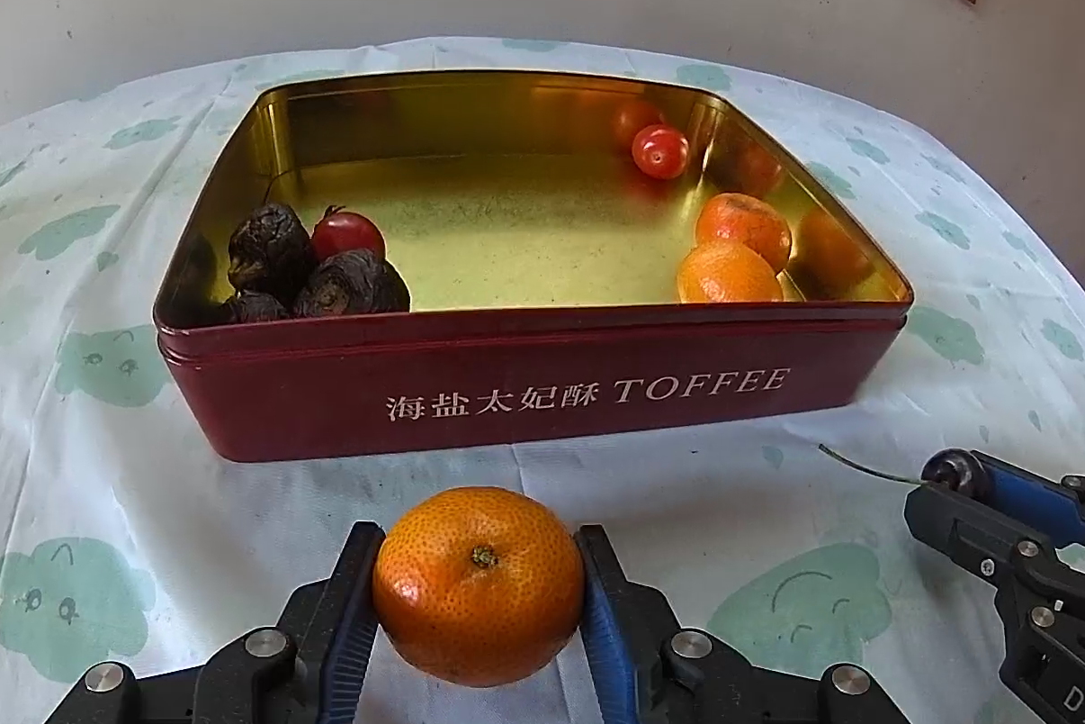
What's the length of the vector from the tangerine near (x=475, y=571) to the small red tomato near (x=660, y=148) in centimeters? Going straight from the tangerine near (x=475, y=571) to the small red tomato near (x=660, y=148) covers 24.3 centimeters.
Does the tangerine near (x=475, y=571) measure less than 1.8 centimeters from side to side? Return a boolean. false
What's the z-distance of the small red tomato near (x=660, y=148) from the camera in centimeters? From the lens, the small red tomato near (x=660, y=148) is about 25.3 centimeters away.
